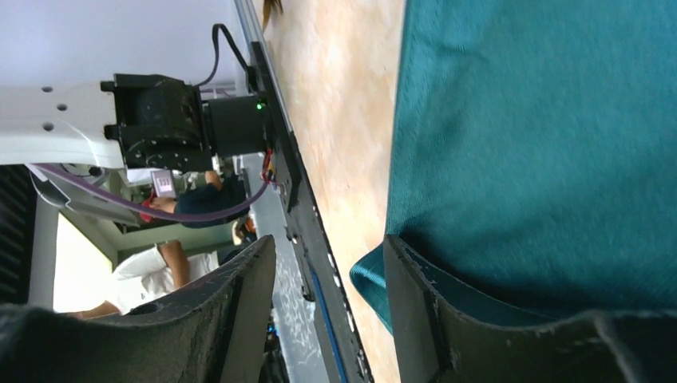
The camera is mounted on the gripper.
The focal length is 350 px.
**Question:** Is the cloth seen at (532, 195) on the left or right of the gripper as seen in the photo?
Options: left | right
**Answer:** right

